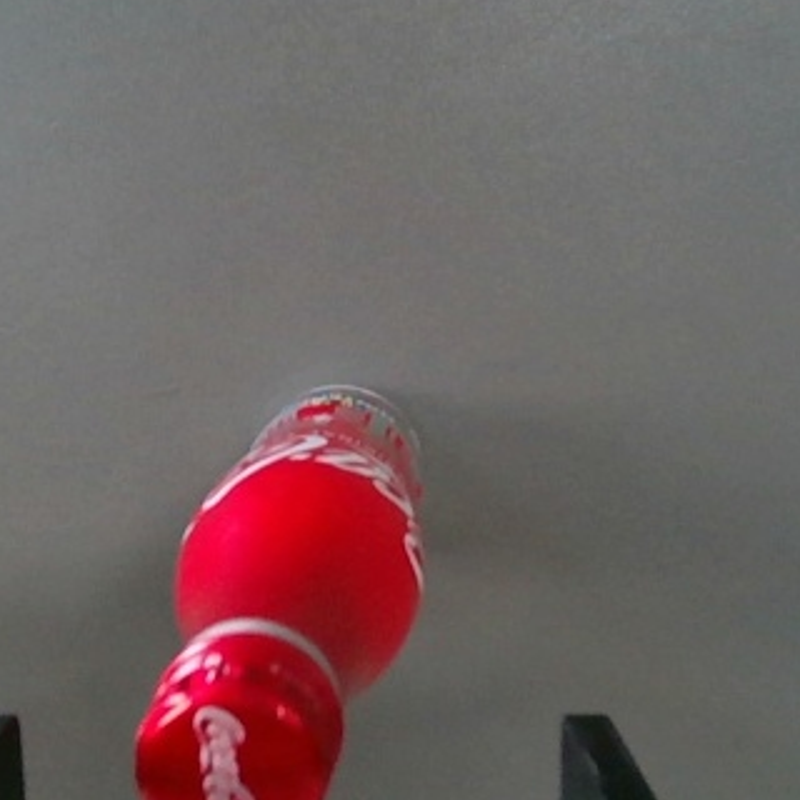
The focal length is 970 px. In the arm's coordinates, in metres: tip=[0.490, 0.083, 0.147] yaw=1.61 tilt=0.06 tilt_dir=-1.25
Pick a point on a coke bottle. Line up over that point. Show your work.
Coke bottle: at (293, 608)
Spot straight below the gripper: (280, 737)
Error right in the image ≈ 0.002 m
Error up in the image ≈ 0.020 m
Image right, in the arm's axes = (cos(yaw), sin(yaw)) = (cos(1.61), sin(1.61)) = (-0.039, 0.999)
Image up, in the arm's axes = (-sin(yaw), cos(yaw)) = (-0.999, -0.039)
Move = error right · image right + error up · image up = 0.002 · (-0.039, 0.999) + 0.020 · (-0.999, -0.039) = (-0.020, 0.001) m
Target = tip + move = (0.490, 0.083) + (-0.020, 0.001) = (0.470, 0.084) m
Length of the move = √((-0.020)² + 0.001²) = 0.02002 m
Lined up already (within 0.02 m)? 0.02002 ≥ 0.02, so no
